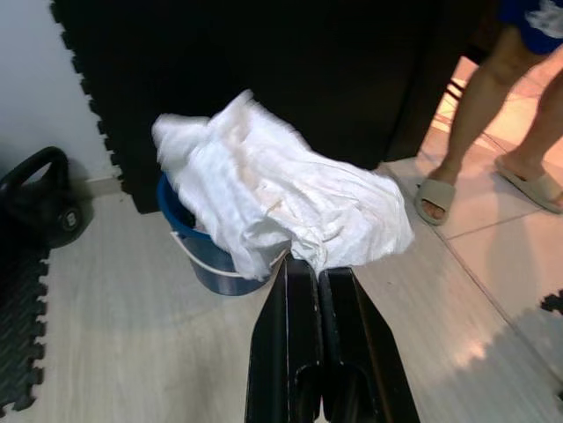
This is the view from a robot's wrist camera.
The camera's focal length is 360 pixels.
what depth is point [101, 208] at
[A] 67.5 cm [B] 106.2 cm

B

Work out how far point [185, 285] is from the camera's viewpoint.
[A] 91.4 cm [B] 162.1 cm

A

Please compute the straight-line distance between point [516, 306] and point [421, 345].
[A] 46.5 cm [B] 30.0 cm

B

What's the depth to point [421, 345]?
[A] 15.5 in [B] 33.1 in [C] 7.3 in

B

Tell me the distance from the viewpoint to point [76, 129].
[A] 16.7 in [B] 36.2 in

B

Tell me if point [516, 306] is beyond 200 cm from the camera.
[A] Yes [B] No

B

